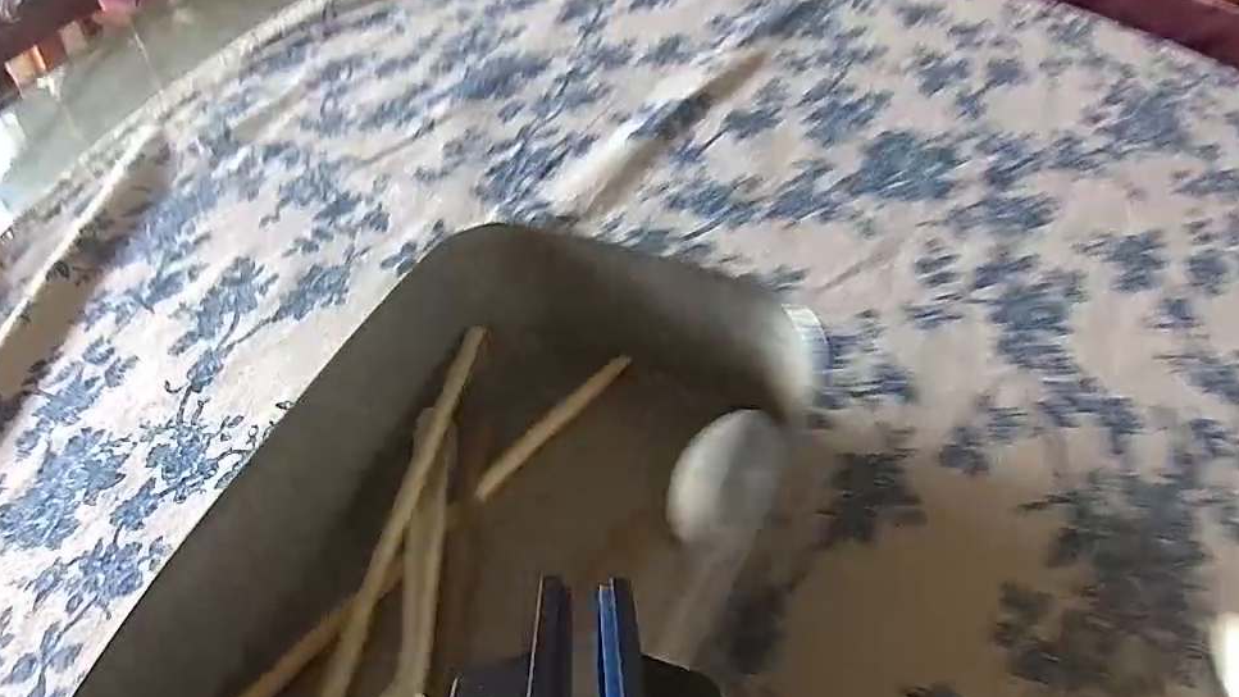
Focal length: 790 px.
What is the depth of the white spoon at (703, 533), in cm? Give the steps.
Physical size ≈ 2.6 cm
Opposite edges: (667, 520), (749, 550)
Apparent size = √((749 − 667)² + (550 − 520)²) = 87 px
Distance from the camera = focal length × physical size ÷ apparent size = 790 × 2.6 ÷ 87 = 23.6 cm
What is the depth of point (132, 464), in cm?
27.2
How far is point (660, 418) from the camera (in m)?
0.252
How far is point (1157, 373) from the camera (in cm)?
24.2
